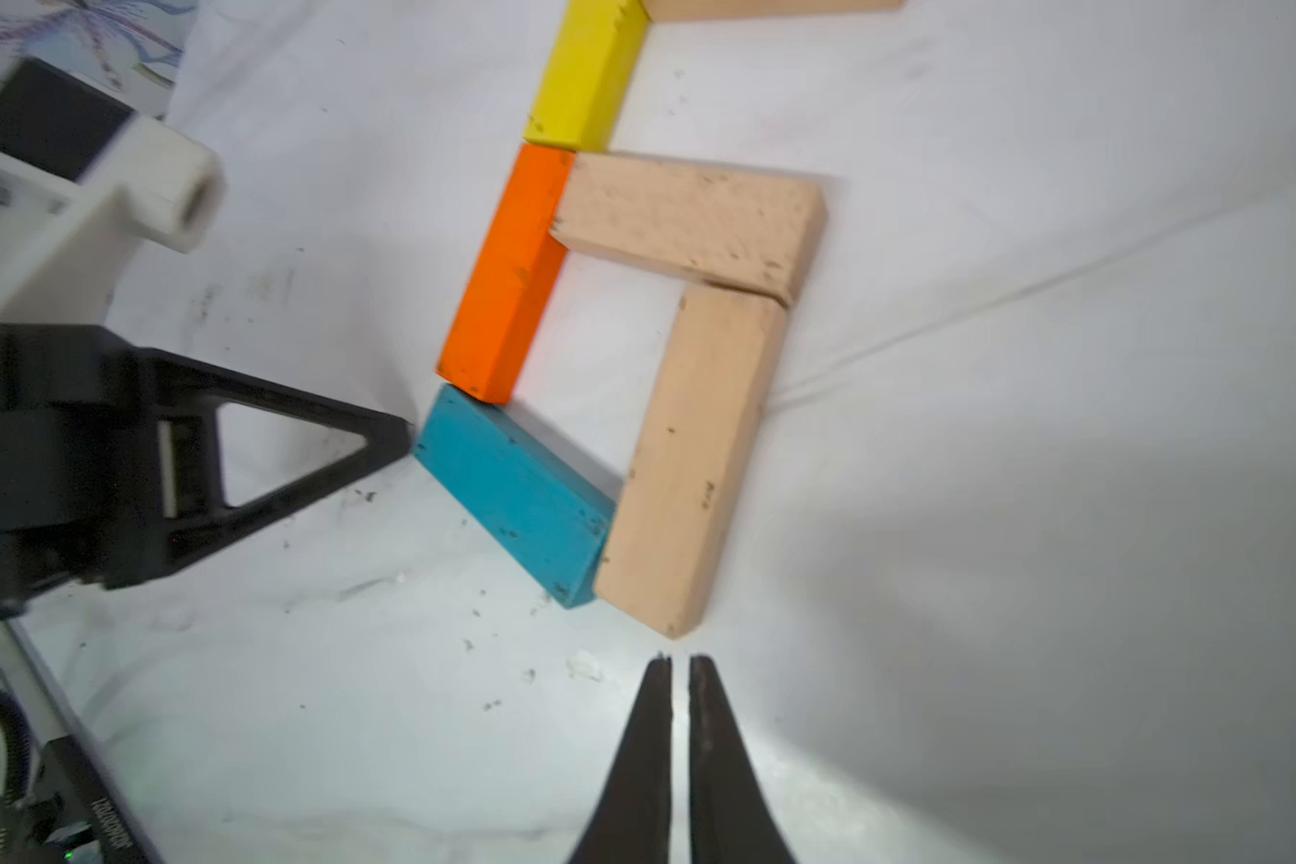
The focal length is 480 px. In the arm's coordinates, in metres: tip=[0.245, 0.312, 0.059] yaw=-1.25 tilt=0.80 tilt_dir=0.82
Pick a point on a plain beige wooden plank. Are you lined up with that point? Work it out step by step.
Plain beige wooden plank: at (696, 450)
Spot straight below the gripper: (754, 642)
Error right in the image ≈ -0.010 m
Error up in the image ≈ 0.050 m
Image right, in the arm's axes = (cos(yaw), sin(yaw)) = (cos(-1.25), sin(-1.25)) = (0.315, -0.949)
Image up, in the arm's axes = (-sin(yaw), cos(yaw)) = (0.949, 0.315)
Move = error right × image right + error up × image up = -0.010 × (0.315, -0.949) + 0.050 × (0.949, 0.315) = (0.044, 0.025) m
New position = tip + move = (0.245, 0.312) + (0.044, 0.025) = (0.289, 0.337) m
Distance to move = √(0.044² + 0.025²) = 0.051 m
Lined up (within 0.02 m)? 0.051 ≥ 0.02, so no
